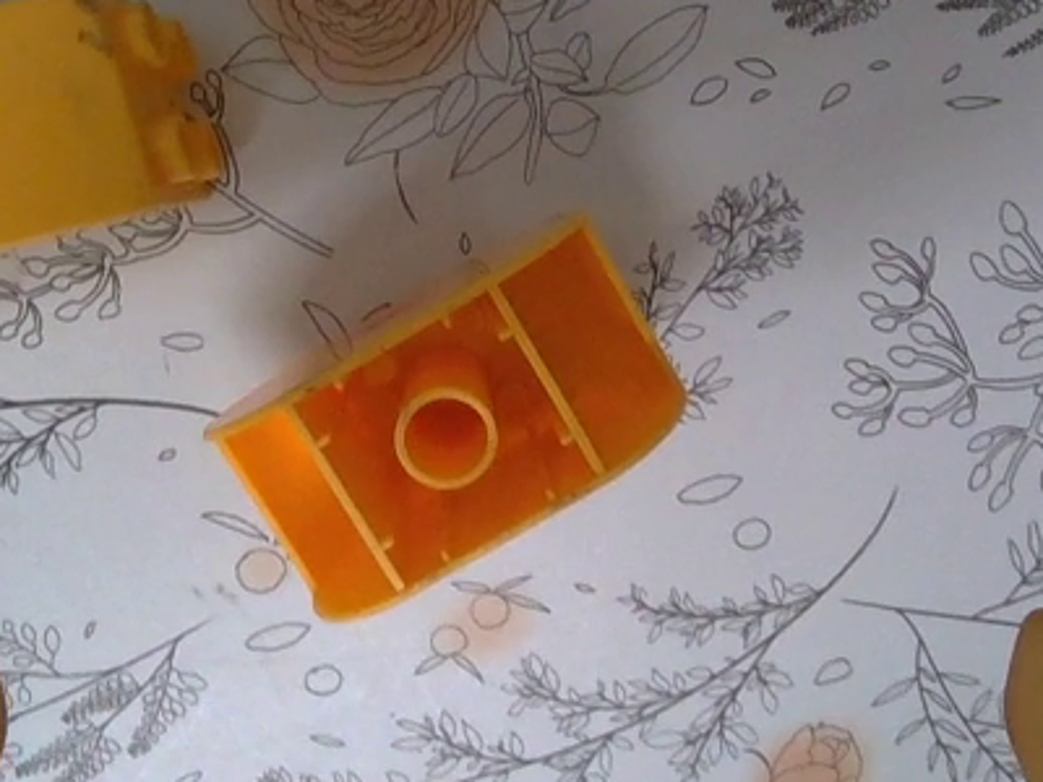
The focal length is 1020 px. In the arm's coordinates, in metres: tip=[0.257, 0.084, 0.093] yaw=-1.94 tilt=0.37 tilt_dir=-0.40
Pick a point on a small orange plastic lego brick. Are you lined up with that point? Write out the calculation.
Small orange plastic lego brick: at (483, 407)
Where the gripper would land: (499, 534)
Gap right in the image ≈ -0.002 m
Gap up in the image ≈ 0.017 m
Image right, in the arm's axes = (cos(yaw), sin(yaw)) = (cos(-1.94), sin(-1.94)) = (-0.361, -0.933)
Image up, in the arm's axes = (-sin(yaw), cos(yaw)) = (0.933, -0.361)
Move = gap right × image right + gap up × image up = -0.002 × (-0.361, -0.933) + 0.017 × (0.933, -0.361) = (0.017, -0.004) m
New position = tip + move = (0.257, 0.084) + (0.017, -0.004) = (0.274, 0.080) m
Length of the move = √(0.017² + (-0.004)²) = 0.017 m
Lined up (within 0.02 m)? 0.017 < 0.02, so yes
